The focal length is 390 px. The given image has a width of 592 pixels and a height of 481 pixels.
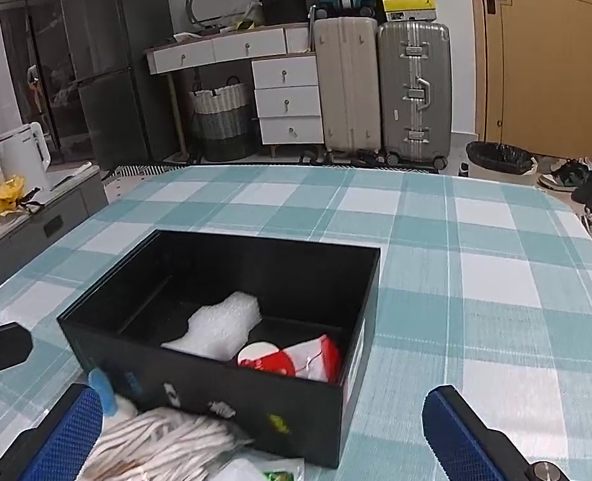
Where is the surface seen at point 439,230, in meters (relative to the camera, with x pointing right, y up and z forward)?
(0.161, 0.013, 0.421)

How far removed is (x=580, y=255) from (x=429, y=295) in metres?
0.21

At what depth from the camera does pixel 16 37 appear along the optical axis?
212.9cm

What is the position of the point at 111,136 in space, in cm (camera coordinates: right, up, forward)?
(-118.4, 70.7, 230.8)

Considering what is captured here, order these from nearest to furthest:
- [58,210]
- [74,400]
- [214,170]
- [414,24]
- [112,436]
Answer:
[74,400]
[112,436]
[214,170]
[58,210]
[414,24]

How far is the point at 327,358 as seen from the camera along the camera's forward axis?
0.22 m

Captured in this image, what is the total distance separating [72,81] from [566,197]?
3044 mm

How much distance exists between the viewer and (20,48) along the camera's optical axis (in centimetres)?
218.2

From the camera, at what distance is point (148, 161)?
2332 mm

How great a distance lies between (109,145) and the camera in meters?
2.35

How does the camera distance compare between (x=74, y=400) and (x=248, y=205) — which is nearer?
(x=74, y=400)

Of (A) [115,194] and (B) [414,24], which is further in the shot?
(A) [115,194]

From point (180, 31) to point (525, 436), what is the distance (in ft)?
8.99

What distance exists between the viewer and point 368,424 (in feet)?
0.70

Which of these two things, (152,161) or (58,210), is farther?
(152,161)

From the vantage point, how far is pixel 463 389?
0.23 meters

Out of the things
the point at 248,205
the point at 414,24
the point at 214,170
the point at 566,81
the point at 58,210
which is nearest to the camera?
the point at 248,205

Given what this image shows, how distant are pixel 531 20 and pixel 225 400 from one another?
2.48 metres

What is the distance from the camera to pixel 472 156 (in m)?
1.16

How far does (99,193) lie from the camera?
1.15 m

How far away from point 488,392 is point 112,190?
2.24m

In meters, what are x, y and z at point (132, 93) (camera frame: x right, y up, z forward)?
(-0.964, 0.915, 2.113)

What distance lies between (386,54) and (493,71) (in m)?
0.78
